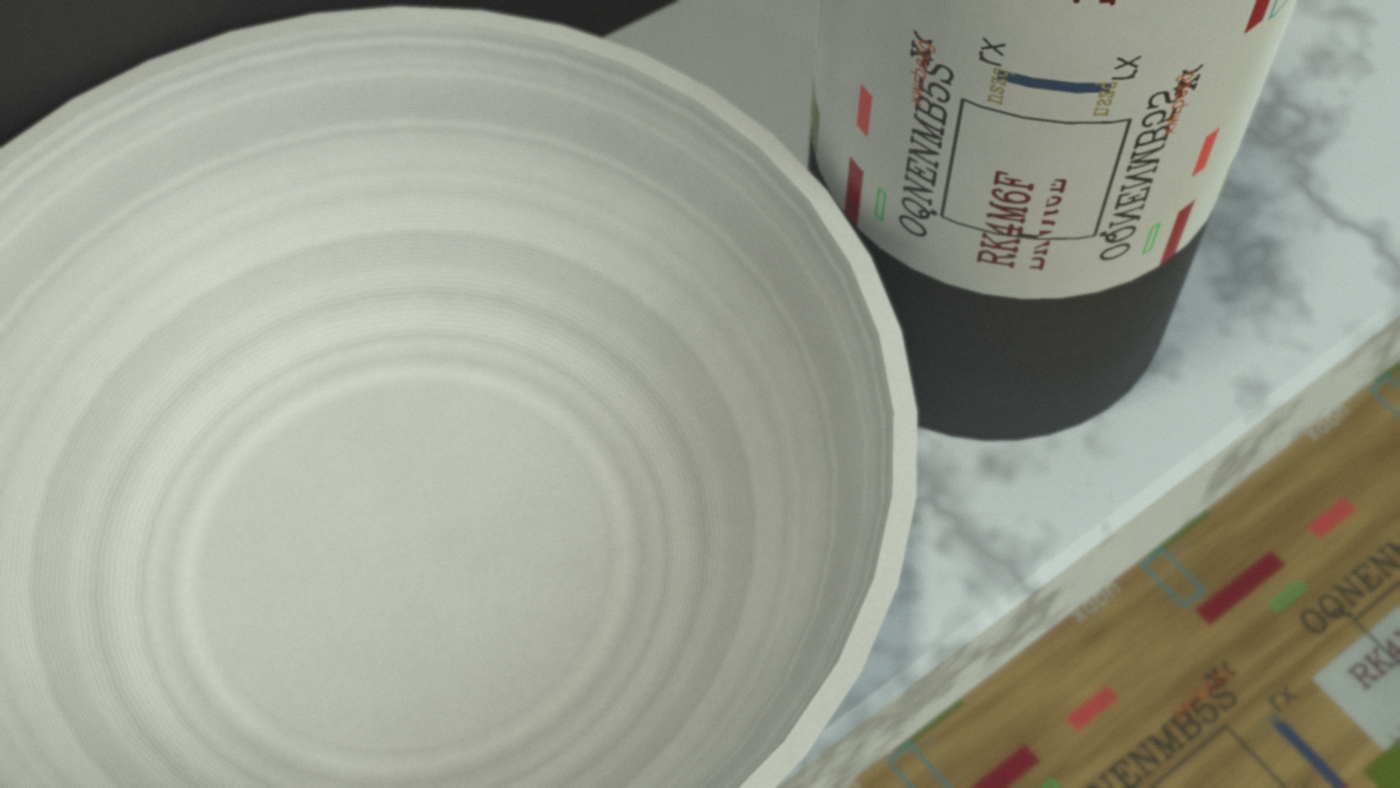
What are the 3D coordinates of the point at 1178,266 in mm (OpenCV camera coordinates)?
(68, -18, 260)

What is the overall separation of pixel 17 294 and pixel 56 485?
1.10 inches

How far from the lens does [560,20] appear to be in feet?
1.039

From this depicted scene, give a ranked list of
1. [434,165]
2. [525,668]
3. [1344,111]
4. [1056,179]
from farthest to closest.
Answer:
[1344,111]
[434,165]
[525,668]
[1056,179]

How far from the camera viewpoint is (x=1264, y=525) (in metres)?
1.053

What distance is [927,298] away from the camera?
0.842 feet

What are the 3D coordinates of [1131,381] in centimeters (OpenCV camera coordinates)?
(6.7, -0.2, 28.5)

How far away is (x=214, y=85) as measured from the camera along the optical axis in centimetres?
27.0

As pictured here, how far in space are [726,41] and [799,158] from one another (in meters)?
0.029

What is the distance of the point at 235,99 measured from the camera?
273 mm

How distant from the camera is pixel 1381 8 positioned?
33.0 centimetres

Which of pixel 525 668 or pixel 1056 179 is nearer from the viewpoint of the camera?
pixel 1056 179

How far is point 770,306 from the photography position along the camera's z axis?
26.4cm

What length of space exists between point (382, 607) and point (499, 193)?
6.6 centimetres

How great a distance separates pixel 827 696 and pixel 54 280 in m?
0.131

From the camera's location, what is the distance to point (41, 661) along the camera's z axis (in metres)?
0.250

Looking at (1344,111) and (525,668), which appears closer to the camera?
(525,668)

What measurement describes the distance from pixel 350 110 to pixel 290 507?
0.061 meters

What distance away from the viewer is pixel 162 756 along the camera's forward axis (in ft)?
0.818

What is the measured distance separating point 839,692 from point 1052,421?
8.1 centimetres

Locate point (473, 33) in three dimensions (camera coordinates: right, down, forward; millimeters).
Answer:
(-34, -53, 271)

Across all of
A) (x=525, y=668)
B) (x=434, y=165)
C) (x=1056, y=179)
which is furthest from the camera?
(x=434, y=165)

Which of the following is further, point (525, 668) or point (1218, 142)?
point (525, 668)
